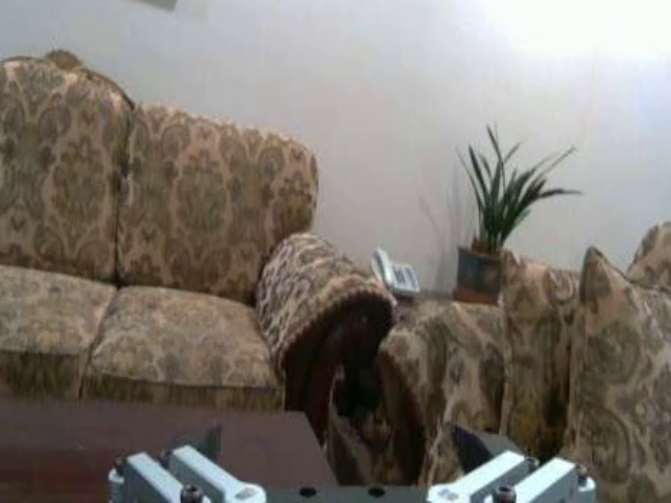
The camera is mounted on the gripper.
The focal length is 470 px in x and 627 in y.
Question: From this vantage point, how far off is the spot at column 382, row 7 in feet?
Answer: around 7.5 feet

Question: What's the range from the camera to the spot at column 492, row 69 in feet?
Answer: around 8.2 feet

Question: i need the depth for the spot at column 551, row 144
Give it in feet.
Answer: around 8.8 feet

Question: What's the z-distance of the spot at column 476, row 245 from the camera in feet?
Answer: around 7.8 feet

